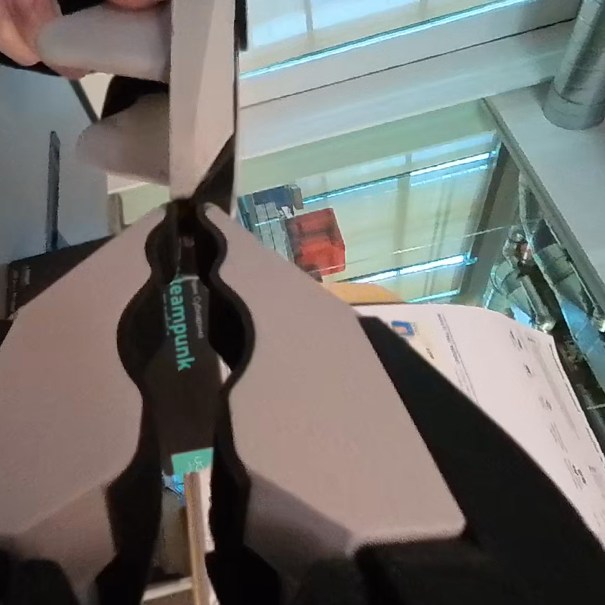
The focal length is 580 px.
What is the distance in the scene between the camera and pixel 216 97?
0.482 feet

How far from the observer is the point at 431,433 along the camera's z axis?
0.082 m

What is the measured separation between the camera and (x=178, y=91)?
14.3cm

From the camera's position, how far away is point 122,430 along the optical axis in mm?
74

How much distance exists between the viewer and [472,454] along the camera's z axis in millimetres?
80

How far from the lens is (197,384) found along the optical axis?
39.6cm

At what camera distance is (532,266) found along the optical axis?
4.721 meters

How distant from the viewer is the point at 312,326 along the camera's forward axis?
0.316ft
